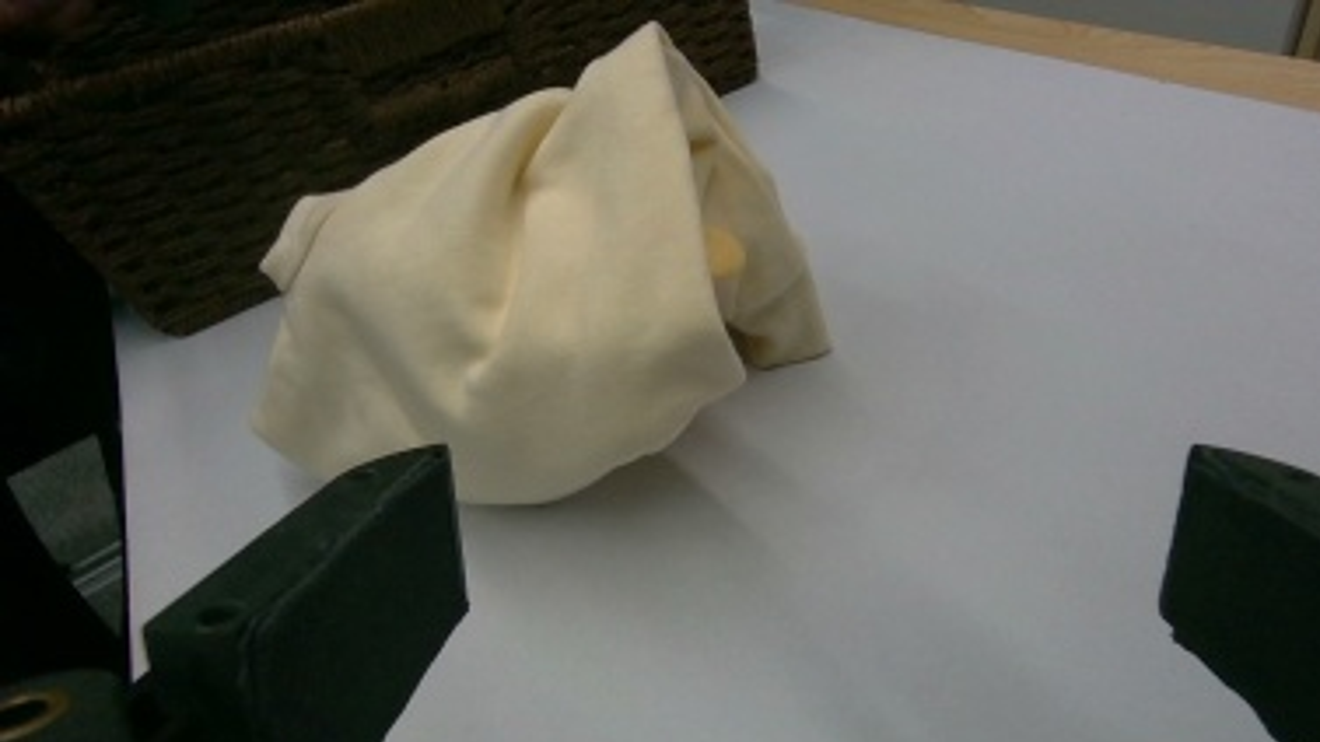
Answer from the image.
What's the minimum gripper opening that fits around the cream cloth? ~10.9 centimetres.
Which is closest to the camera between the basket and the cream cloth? The cream cloth.
